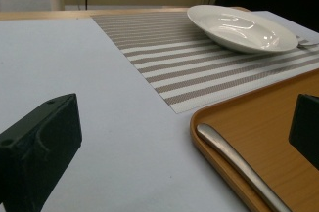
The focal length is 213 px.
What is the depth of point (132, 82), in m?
0.265
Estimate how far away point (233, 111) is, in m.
0.248
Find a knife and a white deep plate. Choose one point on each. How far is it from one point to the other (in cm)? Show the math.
Knife: pixel (239, 168), depth ~ 18.0 cm
White deep plate: pixel (241, 27), depth ~ 46.9 cm
Difference across the image ~ 24.2 cm
Depth difference = 46.9 - 18.0 = 28.9 cm
Total distance = sqrt(difference across the image**2 + depth difference**2) = sqrt(24.2**2 + 28.9**2) = 37.7 cm
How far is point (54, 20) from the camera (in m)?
0.369
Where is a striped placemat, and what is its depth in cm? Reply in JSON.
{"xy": [185, 63], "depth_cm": 32.4}
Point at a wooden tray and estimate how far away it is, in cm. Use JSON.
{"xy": [268, 122], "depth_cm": 24.2}
